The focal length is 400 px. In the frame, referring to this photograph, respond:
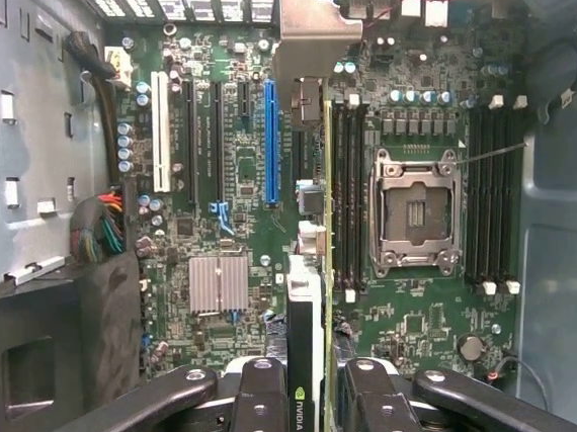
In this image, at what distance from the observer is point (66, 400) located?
0.617ft

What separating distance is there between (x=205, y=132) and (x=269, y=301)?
0.463 ft

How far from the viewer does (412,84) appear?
1.024 ft

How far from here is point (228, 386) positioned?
0.101 m

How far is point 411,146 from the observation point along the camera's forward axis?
0.316 m

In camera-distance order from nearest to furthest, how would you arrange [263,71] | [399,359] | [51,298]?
[51,298] → [263,71] → [399,359]

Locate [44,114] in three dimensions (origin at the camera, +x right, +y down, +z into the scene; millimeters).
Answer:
(-130, -54, 209)

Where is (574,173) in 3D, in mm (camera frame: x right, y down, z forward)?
(203, -30, 279)

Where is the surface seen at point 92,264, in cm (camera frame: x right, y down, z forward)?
(-11.1, 2.7, 22.4)

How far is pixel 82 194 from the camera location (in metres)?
0.254

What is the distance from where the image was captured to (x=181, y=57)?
295mm

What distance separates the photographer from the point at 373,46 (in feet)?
0.997

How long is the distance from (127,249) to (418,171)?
227 mm

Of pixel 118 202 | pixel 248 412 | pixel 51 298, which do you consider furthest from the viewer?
pixel 118 202

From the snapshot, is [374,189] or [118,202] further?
[374,189]

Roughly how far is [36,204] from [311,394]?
0.552ft

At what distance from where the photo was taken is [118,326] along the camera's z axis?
0.242m

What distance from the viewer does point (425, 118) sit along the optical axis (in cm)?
31.5

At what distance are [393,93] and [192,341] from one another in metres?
0.249

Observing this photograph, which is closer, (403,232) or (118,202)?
(118,202)

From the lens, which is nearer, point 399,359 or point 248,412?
point 248,412

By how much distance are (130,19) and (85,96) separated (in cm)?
7.5

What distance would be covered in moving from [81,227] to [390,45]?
251mm
